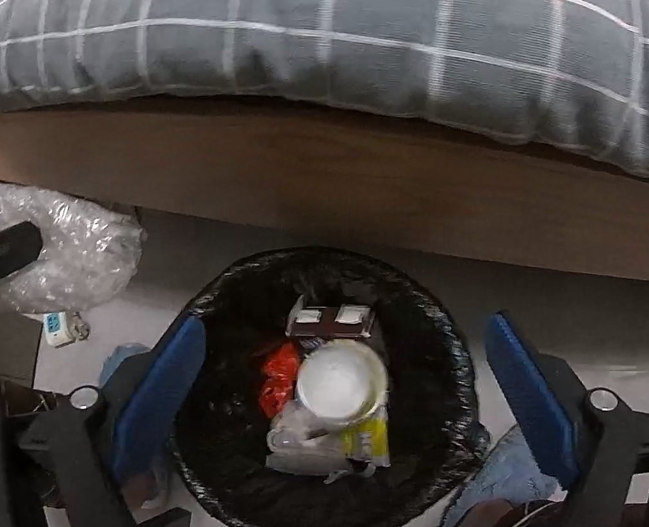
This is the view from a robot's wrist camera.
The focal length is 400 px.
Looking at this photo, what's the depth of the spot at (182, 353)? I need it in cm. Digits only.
10.7
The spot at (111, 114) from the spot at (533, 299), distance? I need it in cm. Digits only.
61.8
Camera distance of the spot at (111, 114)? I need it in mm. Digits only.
243
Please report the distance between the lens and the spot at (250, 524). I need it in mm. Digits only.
288
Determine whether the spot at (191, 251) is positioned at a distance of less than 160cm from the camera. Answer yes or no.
yes
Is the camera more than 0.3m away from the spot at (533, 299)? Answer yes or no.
yes
